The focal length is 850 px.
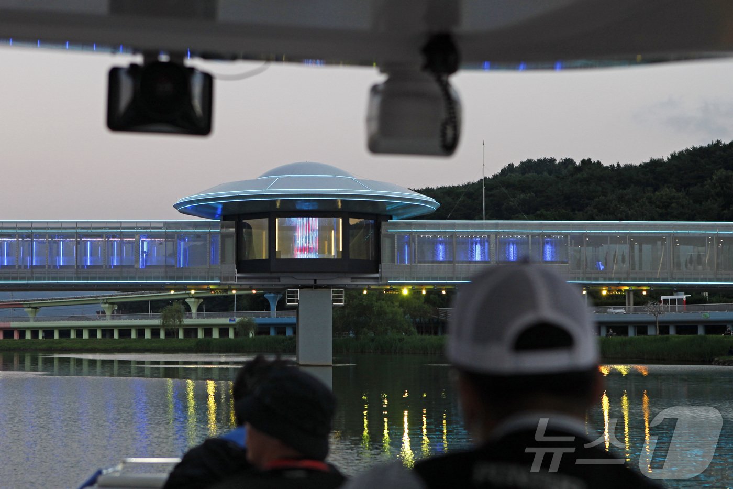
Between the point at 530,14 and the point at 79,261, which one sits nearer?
the point at 530,14

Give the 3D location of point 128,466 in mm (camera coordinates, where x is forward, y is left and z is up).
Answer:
(15570, 4343, -4033)

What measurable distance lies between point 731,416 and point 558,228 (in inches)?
768

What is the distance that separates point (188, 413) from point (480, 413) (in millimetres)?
24309

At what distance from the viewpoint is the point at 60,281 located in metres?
42.0

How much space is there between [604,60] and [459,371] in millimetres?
4923

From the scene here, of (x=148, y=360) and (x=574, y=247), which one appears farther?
(x=148, y=360)

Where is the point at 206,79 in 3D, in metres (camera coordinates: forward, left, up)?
(5.33, 1.00, 1.02)

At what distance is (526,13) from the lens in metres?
4.96

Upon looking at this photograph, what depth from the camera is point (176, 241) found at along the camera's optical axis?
42844 millimetres

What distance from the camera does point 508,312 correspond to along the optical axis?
1.48 m

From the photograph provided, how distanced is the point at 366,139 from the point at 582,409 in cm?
395

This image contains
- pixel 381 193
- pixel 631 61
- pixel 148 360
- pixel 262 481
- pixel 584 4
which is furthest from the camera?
pixel 148 360

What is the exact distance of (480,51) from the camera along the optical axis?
559 cm

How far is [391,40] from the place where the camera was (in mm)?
5301

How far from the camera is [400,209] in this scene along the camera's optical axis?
144 ft

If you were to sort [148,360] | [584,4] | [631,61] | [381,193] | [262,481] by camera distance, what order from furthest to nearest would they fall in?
[148,360] > [381,193] > [631,61] > [584,4] > [262,481]

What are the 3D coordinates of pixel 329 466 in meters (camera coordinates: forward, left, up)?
(2.67, 0.12, -0.69)

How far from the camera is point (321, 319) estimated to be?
45.0m

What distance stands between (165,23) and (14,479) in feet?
40.3

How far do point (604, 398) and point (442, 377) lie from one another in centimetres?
1069

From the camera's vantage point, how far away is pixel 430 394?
3084 centimetres
